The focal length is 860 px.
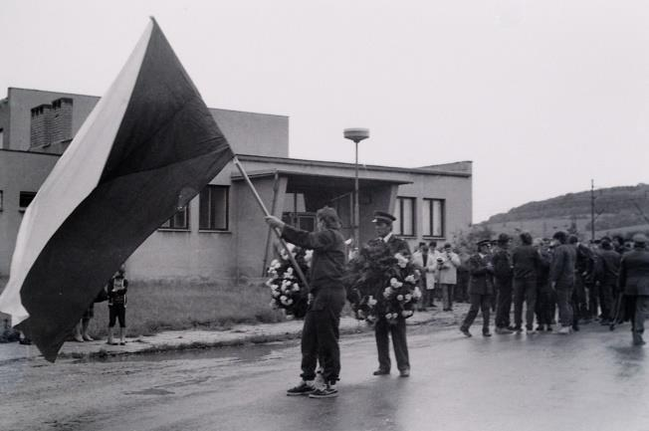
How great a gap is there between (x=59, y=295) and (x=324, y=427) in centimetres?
269

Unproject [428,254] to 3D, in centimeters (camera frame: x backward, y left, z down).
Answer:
(-2480, -301, 112)

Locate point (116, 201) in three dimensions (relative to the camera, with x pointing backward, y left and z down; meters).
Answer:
(-8.21, 1.99, -0.13)

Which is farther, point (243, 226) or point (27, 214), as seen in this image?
point (243, 226)

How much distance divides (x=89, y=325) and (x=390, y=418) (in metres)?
9.65

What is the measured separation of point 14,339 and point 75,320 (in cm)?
892

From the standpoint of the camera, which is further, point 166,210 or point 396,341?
point 396,341

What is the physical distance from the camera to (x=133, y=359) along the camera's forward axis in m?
13.7

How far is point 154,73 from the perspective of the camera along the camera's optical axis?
859 centimetres

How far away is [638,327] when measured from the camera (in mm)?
14859

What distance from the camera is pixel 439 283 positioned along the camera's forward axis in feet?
82.1

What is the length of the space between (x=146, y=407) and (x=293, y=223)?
80.8 ft

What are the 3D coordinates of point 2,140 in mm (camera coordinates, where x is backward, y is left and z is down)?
(-42875, 16094, -3731)

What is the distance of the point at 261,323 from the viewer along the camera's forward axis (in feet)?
62.3

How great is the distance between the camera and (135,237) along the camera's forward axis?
26.9 ft

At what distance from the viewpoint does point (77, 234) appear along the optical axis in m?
7.85

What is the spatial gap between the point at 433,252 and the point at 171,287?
26.3 feet

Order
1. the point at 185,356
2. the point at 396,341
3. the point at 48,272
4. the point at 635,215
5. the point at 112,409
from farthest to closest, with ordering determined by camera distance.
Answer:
the point at 635,215, the point at 185,356, the point at 396,341, the point at 112,409, the point at 48,272

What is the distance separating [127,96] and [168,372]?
16.2 ft

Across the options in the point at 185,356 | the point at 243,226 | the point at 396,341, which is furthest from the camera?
the point at 243,226

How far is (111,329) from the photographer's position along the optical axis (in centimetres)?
1498

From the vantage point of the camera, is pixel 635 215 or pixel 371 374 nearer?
pixel 371 374

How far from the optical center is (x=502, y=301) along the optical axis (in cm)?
1744
